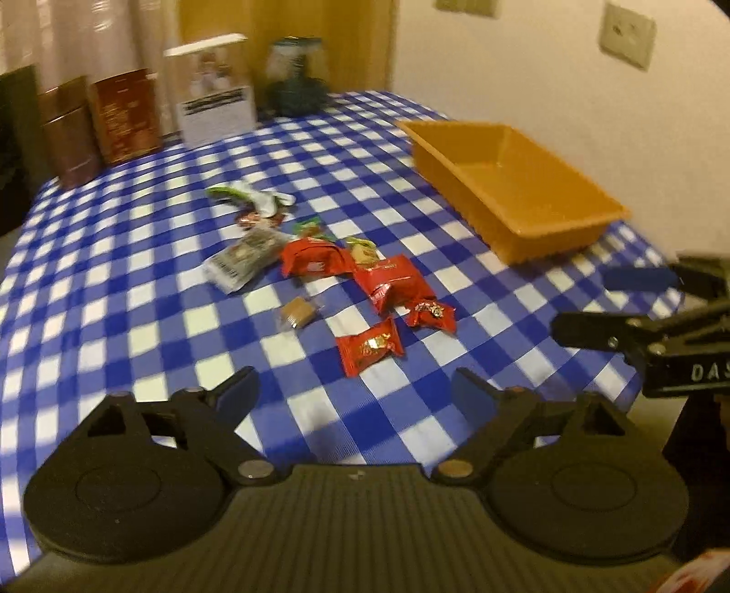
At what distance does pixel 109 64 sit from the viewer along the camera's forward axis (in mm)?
829

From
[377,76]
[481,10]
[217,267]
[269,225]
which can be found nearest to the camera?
[217,267]

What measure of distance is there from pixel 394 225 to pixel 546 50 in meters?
0.43

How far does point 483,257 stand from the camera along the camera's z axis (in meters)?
0.33

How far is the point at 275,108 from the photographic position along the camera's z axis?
60.6 centimetres

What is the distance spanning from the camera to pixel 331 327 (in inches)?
10.49

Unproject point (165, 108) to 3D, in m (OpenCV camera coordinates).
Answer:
(-0.359, -0.340, 0.508)

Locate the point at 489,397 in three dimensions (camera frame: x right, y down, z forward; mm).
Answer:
(45, 37, 104)

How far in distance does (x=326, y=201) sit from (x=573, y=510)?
0.38 metres

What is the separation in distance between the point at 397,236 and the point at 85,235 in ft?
1.31

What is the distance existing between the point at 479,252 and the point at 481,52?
0.47 meters

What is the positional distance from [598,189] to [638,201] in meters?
0.13

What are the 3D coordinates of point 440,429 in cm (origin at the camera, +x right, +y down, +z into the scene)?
(5.6, 9.3, 20.5)

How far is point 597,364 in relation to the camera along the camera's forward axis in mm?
235

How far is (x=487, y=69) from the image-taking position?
51.6cm

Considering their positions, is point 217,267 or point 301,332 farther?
point 217,267

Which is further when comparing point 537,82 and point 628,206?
point 537,82

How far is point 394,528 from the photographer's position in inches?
1.76

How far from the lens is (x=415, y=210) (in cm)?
38.2

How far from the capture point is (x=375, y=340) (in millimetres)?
237

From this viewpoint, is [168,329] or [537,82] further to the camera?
[537,82]

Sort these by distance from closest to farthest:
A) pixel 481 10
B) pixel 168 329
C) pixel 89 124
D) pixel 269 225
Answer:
pixel 168 329 < pixel 269 225 < pixel 89 124 < pixel 481 10

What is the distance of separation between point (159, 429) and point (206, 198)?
1.245 feet
